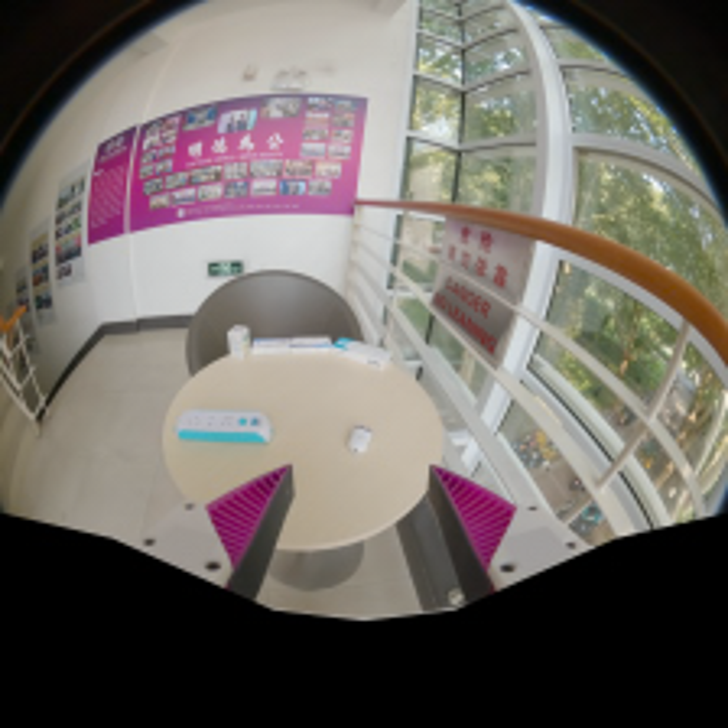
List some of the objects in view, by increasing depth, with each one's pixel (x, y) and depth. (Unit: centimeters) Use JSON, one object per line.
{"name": "small white box", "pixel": [359, 440], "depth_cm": 49.6}
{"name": "small white box", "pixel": [238, 336], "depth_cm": 68.2}
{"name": "small white box", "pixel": [261, 346], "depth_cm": 74.1}
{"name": "small white box", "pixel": [300, 346], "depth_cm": 76.6}
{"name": "gray chair", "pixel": [274, 303], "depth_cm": 130.4}
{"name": "green exit sign", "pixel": [232, 268], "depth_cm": 225.8}

